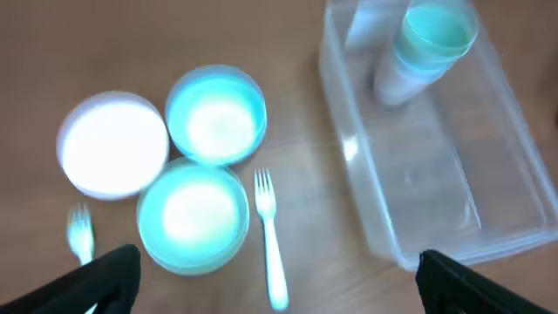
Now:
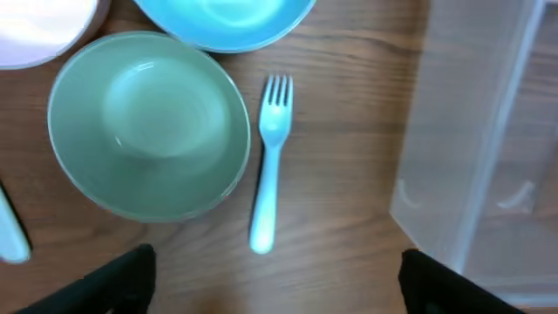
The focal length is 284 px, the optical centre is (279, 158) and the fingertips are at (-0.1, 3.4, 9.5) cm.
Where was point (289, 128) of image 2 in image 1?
[275, 205]
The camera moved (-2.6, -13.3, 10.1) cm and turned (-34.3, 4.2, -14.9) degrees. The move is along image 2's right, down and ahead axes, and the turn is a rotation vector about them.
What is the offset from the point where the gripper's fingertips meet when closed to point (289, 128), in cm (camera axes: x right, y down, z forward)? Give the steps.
Match in image 1: (275, 205)
Lens distortion: small
Corrected for the turn = (275, 205) rotated by (34.3, -4.2, 14.9) degrees = (263, 22)
Disparity in y = 22 - 128 = -106 px
Pixels from centre = 22 - 158 = -136 px
Depth = (focal length · move down - pixels from centre · move ahead) / disparity = (284 · (-13.3) - (-136) · 10.1) / (-106) = (-3777.2 - (-1373.6)) / (-106) = -2403.6 / (-106) = 22.7 cm
Right of the camera = (x - centre x) · depth / focal length = (289 - 279) · 22.7 / 284 = 0.8 cm
Down from the camera = (y - centre y) · depth / focal length = (128 - 158) · 22.7 / 284 = -2.4 cm
From the fingertips = (right, down, depth) - fingertips = (0.8, -2.4, 22.7) - (-0.1, 3.4, 9.5) = (0.9, -5.8, 13.2) cm
Is that point where the fingertips would close? no
